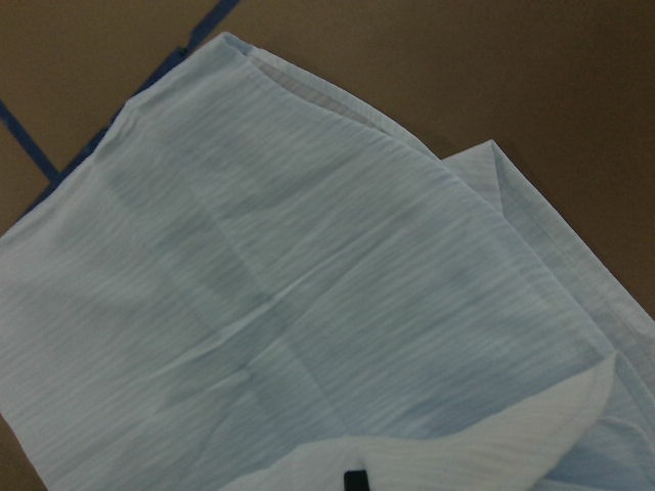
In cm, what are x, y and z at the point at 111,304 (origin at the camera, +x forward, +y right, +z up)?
(31.9, -14.7, -4.1)

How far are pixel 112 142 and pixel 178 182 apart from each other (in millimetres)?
54

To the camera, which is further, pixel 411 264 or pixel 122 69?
pixel 122 69

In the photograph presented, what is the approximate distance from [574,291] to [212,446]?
0.243m

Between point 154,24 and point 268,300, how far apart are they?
7.61 inches

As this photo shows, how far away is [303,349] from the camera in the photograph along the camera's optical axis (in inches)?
11.61

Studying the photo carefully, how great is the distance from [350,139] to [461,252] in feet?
0.306

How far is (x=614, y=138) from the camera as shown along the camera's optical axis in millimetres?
258

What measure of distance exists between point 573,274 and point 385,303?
0.106 meters

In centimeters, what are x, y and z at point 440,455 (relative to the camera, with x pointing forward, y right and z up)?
(19.5, 4.6, -8.8)

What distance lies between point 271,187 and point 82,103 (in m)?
0.145

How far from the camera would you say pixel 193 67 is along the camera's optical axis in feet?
0.978

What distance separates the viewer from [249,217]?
29.8cm

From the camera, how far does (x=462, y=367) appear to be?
0.277m

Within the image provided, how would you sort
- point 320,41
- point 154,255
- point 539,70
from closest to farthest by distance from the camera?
point 539,70 < point 320,41 < point 154,255

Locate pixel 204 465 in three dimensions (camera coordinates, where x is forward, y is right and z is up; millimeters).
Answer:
(310, -82, -146)

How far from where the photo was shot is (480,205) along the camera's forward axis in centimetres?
27.1

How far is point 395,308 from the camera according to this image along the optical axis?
28.3 centimetres

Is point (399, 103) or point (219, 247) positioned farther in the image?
point (219, 247)

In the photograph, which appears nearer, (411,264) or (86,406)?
(411,264)

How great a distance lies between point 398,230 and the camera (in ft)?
0.923

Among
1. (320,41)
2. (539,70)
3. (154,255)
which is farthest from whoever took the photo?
(154,255)

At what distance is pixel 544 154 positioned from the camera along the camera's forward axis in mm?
265
